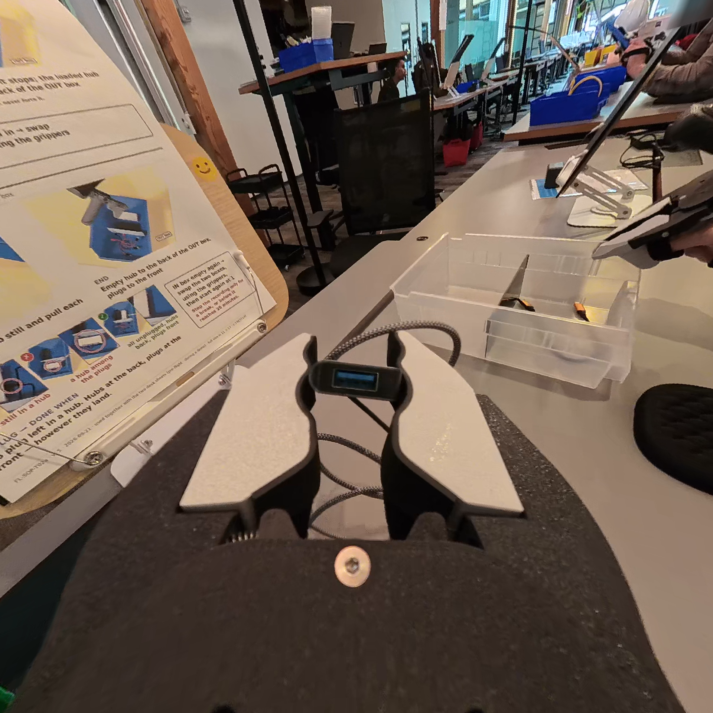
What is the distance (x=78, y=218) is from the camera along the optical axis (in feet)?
0.826

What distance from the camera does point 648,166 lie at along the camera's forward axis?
3.209ft

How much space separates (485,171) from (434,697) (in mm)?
1612

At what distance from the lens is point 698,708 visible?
0.188 meters

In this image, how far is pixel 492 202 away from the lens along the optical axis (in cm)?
100.8

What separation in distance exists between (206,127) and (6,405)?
2932 millimetres

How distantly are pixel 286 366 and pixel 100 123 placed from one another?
1.086 ft

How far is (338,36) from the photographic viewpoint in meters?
2.067

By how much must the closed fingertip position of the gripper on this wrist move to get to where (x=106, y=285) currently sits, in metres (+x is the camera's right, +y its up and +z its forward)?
(-0.220, 0.054, 0.121)

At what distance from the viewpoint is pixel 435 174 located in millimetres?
3972

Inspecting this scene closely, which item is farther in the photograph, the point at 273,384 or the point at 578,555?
the point at 273,384

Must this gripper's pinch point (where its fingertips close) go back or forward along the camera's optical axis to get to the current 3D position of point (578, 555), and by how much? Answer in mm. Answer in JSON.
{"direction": "back", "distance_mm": 89}

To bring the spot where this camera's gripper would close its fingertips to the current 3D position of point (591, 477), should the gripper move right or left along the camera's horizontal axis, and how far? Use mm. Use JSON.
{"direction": "right", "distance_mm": 235}

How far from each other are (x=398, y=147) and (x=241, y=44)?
15.603 feet

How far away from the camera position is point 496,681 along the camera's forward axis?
0.038m

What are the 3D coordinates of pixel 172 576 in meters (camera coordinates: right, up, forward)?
(-0.029, -0.035, 0.048)

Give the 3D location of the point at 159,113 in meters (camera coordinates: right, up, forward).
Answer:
(-2.341, 2.878, 3.548)

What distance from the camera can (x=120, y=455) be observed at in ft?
1.379

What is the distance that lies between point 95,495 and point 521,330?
1.891 ft

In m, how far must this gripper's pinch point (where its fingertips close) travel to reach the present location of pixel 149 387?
0.241

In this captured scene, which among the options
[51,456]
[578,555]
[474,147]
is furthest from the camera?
[474,147]

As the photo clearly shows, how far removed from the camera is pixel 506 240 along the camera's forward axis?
1.638 feet

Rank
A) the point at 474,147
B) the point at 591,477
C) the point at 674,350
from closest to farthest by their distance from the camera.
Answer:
the point at 591,477 → the point at 674,350 → the point at 474,147

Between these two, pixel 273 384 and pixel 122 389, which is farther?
pixel 122 389

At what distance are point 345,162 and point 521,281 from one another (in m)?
1.317

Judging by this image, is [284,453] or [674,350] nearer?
[284,453]

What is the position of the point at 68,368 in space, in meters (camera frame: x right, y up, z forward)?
(-0.237, -0.010, 0.246)
